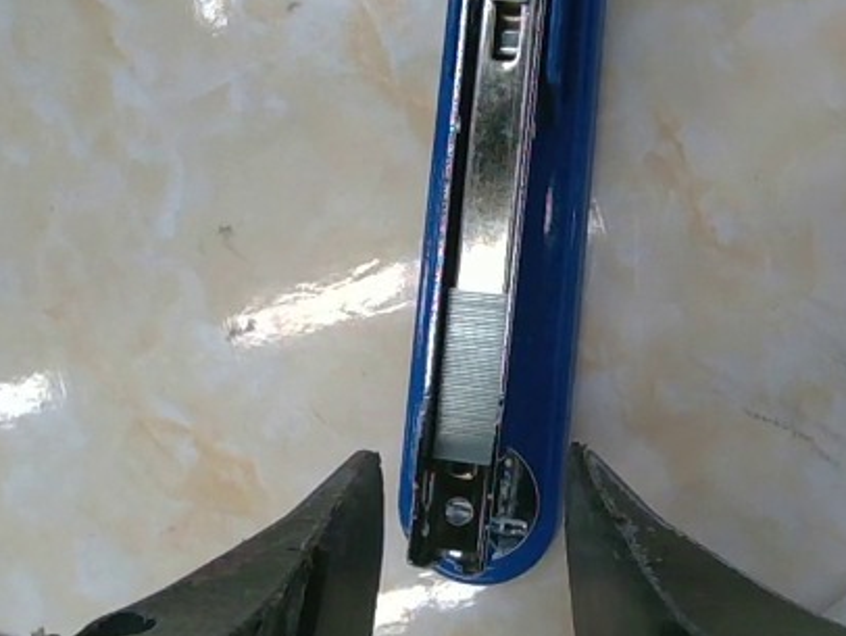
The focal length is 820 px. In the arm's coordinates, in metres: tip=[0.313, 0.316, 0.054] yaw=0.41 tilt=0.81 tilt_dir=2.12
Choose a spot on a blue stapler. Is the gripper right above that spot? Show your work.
Blue stapler: at (517, 111)
Going straight down, the gripper lands at: (483, 457)
Offset right in the image ≈ 0.006 m
Offset up in the image ≈ 0.066 m
Image right, in the arm's axes = (cos(yaw), sin(yaw)) = (cos(0.41), sin(0.41)) = (0.917, 0.399)
Image up, in the arm's axes = (-sin(yaw), cos(yaw)) = (-0.399, 0.917)
Move = offset right × image right + offset up × image up = 0.006 × (0.917, 0.399) + 0.066 × (-0.399, 0.917) = (-0.021, 0.063) m
Target = tip + move = (0.313, 0.316) + (-0.021, 0.063) = (0.292, 0.379) m
Length of the move = √((-0.021)² + 0.063²) = 0.066 m
Lined up (within 0.02 m)? 0.066 ≥ 0.02, so no
